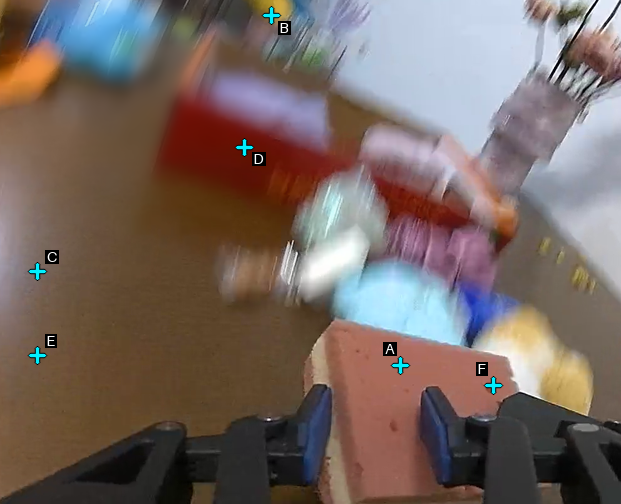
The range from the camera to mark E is 18.4 centimeters.
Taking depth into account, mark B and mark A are 272.9 centimeters apart.
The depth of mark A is 16.6 centimeters.
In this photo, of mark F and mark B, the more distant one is mark B.
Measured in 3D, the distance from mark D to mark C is 17.6 centimeters.
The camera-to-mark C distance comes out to 21.9 centimeters.
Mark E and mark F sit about 20.1 centimeters from each other.
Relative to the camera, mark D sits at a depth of 33.9 centimeters.
